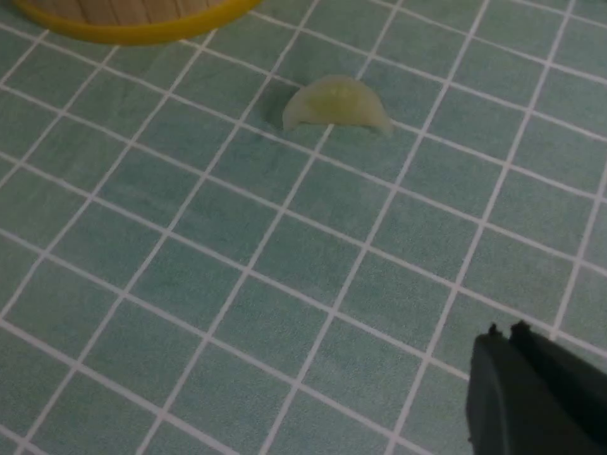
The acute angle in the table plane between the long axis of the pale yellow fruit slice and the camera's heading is 85 deg.
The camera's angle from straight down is 27 deg.
